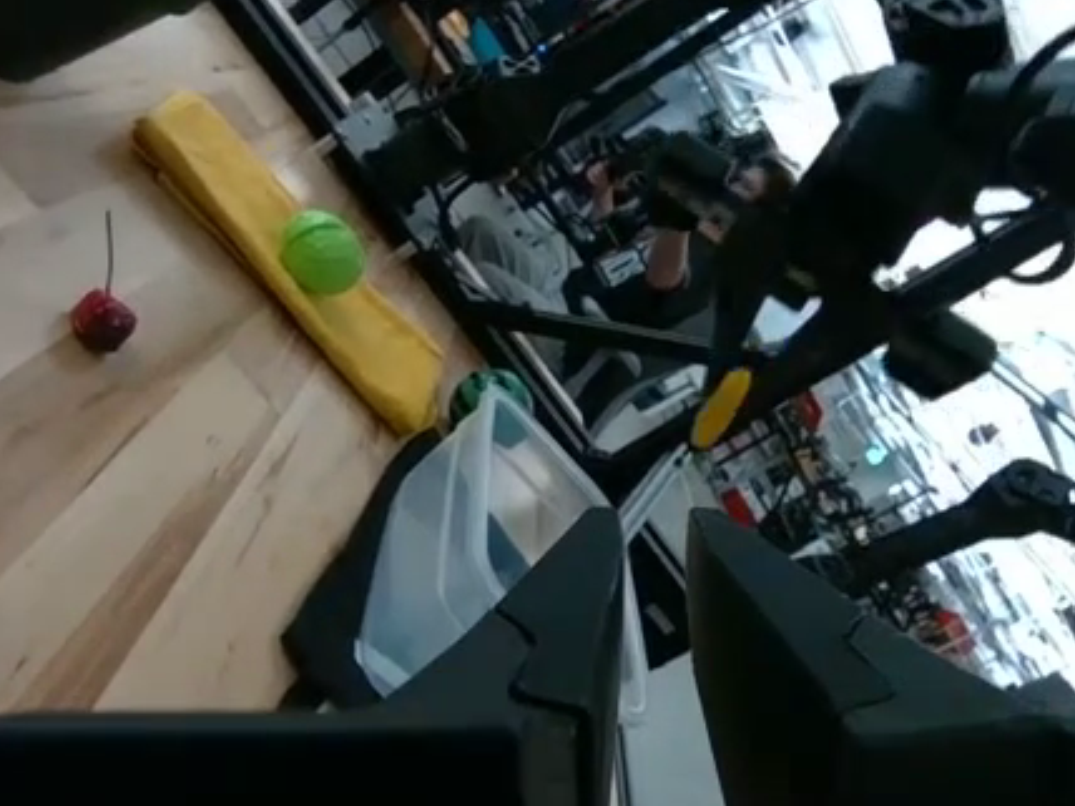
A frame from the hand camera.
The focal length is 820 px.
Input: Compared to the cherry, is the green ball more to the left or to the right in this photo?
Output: right
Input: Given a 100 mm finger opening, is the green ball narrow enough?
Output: yes
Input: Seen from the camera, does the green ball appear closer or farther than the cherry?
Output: farther
